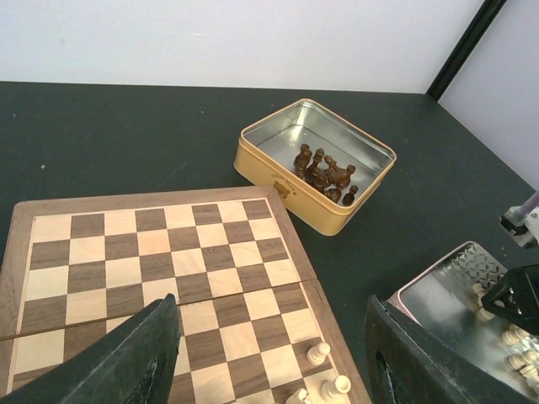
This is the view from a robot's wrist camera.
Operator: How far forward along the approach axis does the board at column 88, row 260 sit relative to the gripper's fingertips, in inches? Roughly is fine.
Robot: 7in
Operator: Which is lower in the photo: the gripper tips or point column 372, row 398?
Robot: point column 372, row 398
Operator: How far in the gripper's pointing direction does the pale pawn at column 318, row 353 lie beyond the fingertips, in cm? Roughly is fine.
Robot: 13cm
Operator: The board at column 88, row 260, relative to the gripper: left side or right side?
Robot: left
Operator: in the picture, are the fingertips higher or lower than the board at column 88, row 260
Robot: lower
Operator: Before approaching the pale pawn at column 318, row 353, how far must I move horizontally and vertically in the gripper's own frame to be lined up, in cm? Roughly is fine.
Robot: right by 4cm, down by 17cm
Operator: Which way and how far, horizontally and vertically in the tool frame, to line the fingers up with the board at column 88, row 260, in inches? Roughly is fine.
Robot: left by 7in, down by 4in
